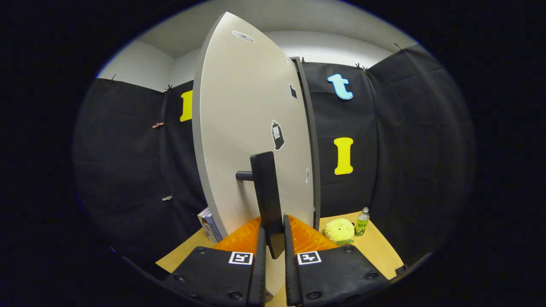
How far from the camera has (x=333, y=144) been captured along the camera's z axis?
3.115 feet

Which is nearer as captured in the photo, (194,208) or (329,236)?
(329,236)

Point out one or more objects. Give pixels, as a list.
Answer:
- wooden table (380, 251)
- pale shoe cabinet door (247, 128)

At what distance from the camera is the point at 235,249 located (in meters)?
0.08

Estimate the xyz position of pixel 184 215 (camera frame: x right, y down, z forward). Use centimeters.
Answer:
(-82.7, 58.3, 96.3)

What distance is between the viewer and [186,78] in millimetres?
896

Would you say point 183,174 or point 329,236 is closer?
point 329,236

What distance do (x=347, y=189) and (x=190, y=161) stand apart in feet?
4.16

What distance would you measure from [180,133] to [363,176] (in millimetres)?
1542

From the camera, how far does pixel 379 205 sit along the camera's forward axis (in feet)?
2.98

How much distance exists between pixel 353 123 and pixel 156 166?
1.63 metres

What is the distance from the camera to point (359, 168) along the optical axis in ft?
3.19

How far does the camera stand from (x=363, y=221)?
0.54 m

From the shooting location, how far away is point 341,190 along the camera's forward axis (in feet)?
3.29

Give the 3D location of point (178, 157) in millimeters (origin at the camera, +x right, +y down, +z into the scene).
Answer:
(-799, -19, 939)

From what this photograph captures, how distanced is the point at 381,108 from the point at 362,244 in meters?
1.09

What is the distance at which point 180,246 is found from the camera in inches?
20.43
